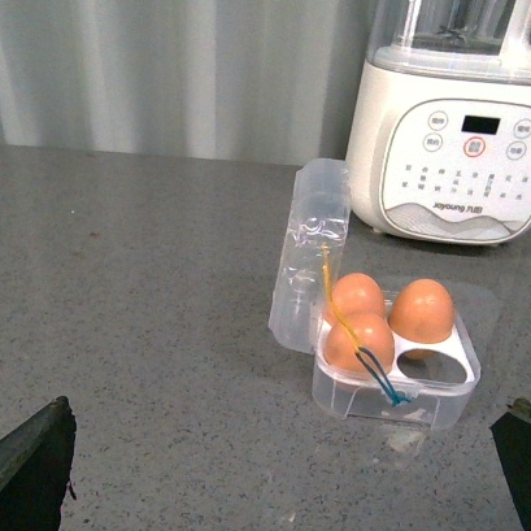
My fingers vs the egg near <370, 326>: how far apart, left to right, in metres? Round it.
right: 0.07 m
Determine the axial distance between the fingertips and the egg near <370, 326>. Answer in metres. Round it.
0.19 m
